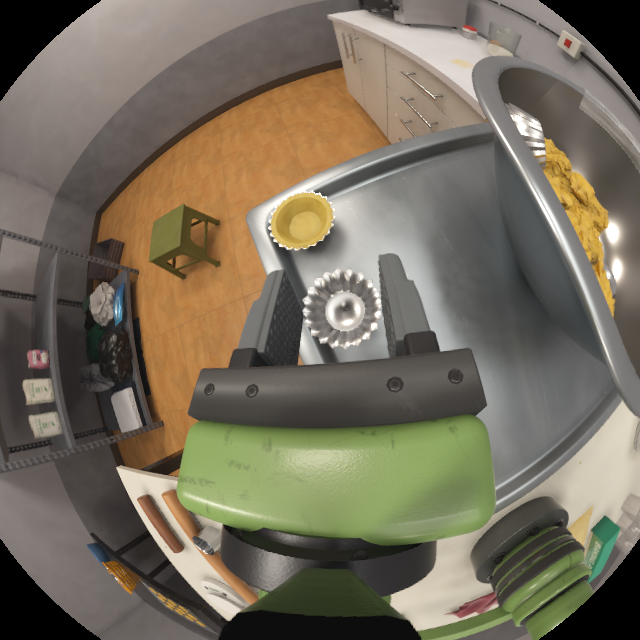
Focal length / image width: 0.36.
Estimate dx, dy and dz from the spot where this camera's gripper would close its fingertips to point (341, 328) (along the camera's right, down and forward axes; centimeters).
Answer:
(0.5, 2.4, 2.7)

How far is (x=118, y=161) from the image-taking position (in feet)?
4.163

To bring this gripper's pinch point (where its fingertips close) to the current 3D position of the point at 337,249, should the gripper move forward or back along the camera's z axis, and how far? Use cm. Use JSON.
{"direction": "forward", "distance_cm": 8.4}

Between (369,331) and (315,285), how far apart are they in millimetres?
44

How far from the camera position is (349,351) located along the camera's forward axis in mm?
204

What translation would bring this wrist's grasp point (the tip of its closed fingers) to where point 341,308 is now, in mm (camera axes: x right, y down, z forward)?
(5, 10, 28)

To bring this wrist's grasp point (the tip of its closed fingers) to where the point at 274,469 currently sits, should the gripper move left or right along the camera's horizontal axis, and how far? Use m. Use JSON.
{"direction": "left", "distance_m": 0.021}

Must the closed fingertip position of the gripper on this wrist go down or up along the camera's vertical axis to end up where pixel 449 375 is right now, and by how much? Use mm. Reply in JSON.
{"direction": "down", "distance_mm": 34}

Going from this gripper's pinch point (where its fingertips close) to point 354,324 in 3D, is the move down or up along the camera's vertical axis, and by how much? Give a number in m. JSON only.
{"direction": "down", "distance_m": 0.021}

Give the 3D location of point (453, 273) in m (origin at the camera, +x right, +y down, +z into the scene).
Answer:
(0.123, -0.043, 0.188)

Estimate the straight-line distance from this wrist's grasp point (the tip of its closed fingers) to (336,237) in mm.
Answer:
105

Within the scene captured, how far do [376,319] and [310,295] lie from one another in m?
0.044

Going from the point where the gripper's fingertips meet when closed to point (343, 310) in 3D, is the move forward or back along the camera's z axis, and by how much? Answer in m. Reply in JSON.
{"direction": "forward", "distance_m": 0.028}

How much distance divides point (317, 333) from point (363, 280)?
0.044m

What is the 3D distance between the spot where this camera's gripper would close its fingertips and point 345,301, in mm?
30

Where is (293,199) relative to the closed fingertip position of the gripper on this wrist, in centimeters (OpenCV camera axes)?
(-3.5, -9.9, 7.5)

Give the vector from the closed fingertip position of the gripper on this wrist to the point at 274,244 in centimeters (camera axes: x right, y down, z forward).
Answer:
(-5.3, -5.4, 8.2)

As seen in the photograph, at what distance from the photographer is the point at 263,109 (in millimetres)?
1260

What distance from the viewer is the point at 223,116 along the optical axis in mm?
1358

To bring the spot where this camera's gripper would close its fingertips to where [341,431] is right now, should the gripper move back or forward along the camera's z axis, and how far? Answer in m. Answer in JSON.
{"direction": "back", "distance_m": 0.073}
